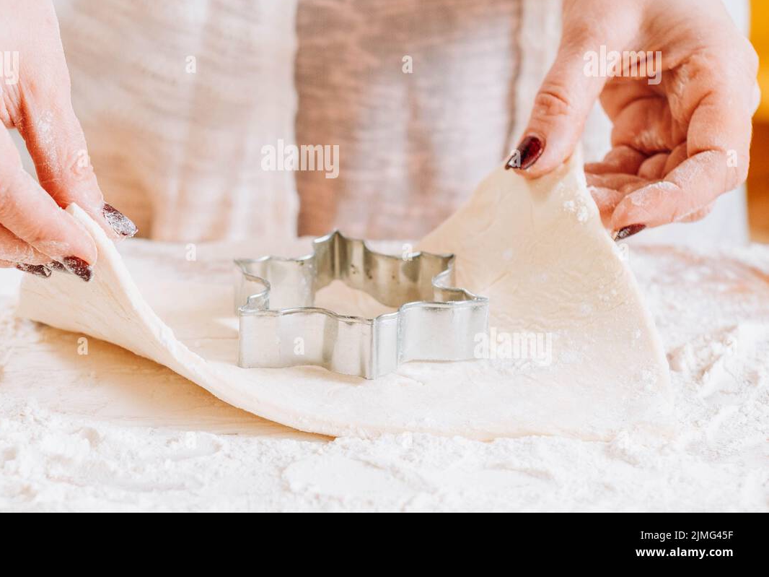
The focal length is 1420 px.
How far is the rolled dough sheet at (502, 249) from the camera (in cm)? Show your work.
Edge pixels: (26, 319), (626, 261)
Physical size across the view ~ 19.2 cm
Size in pixels = sqrt((626 - 26)**2 + (319 - 261)**2) = 603 px
Distance from the camera = focal length * physical size / size in pixels = 1420 * 19.2 / 603 = 45.2 cm
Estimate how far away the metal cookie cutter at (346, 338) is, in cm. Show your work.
Edge pixels: (235, 294), (488, 318)
Physical size across the view ~ 8.1 cm
Size in pixels = sqrt((488 - 235)**2 + (318 - 294)**2) = 254 px
Distance from the camera = focal length * physical size / size in pixels = 1420 * 8.1 / 254 = 45.3 cm
